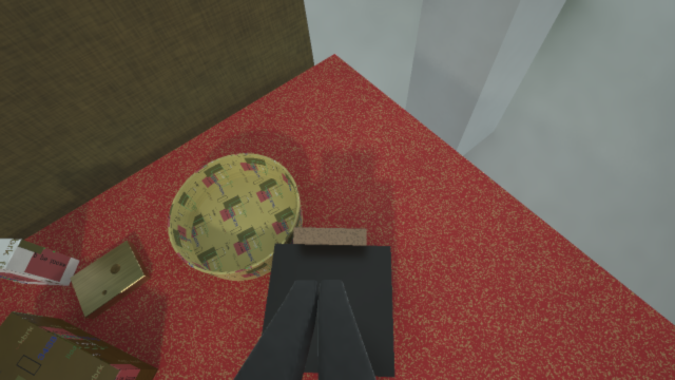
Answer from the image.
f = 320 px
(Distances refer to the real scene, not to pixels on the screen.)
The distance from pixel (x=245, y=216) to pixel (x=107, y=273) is 166 mm.
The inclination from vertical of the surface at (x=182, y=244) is 5°.
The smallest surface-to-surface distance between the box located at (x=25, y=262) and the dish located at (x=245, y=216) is 133 mm.
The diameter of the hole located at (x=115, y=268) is 12 mm.
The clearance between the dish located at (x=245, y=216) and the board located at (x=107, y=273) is 53 mm.
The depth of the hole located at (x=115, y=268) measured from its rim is 7 mm.
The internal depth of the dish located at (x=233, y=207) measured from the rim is 43 mm.
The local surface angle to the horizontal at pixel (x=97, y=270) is 0°.
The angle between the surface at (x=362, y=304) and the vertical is 90°.
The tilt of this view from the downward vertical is 29°.
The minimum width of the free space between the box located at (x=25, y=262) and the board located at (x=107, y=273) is 8 mm.
